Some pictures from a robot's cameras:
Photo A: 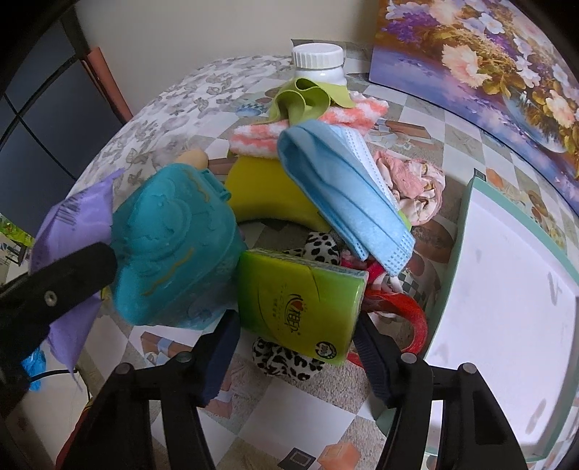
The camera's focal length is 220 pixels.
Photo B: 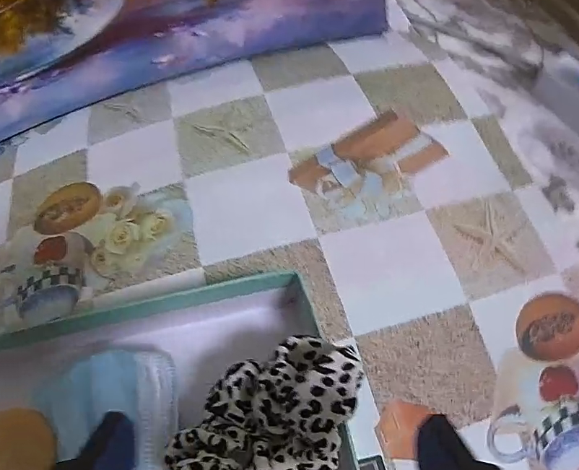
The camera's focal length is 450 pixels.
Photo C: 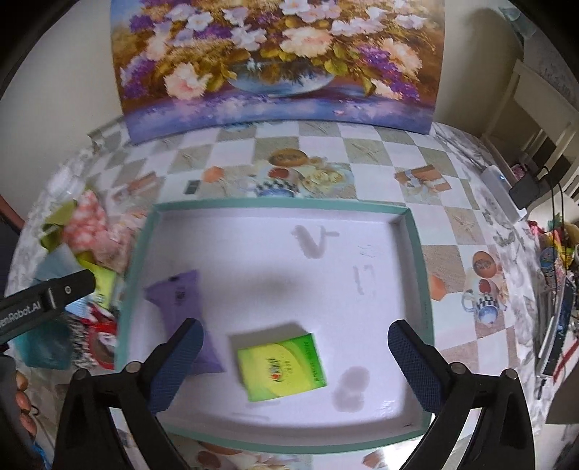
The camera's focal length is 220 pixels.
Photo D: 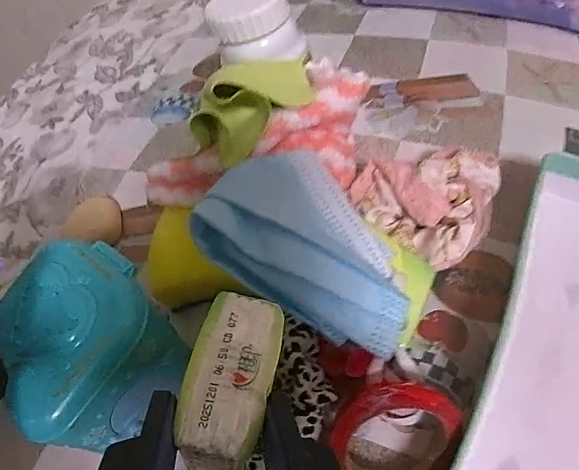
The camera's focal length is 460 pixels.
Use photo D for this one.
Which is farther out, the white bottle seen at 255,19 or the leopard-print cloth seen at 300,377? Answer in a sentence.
The white bottle, it's more distant.
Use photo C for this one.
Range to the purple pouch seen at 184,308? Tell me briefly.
Close to 16.9 centimeters.
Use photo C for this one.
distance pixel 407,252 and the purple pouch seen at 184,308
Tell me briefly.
Roughly 22.6 centimeters.
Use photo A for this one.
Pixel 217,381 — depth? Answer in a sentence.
I'd estimate 7.5 centimeters.
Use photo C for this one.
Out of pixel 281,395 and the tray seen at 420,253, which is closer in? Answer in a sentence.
Pixel 281,395 is in front.
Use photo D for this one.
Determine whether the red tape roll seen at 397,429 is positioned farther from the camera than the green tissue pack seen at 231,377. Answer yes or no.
yes
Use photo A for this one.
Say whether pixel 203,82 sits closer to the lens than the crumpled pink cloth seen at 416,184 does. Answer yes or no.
no
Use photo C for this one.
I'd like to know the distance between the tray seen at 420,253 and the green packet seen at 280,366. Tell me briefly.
Best guess: 16.7 centimeters.
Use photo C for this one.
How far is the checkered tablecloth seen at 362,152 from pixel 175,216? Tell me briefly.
Straight line: 27.1 centimeters.
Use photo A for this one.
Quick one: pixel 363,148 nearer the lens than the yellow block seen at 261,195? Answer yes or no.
yes
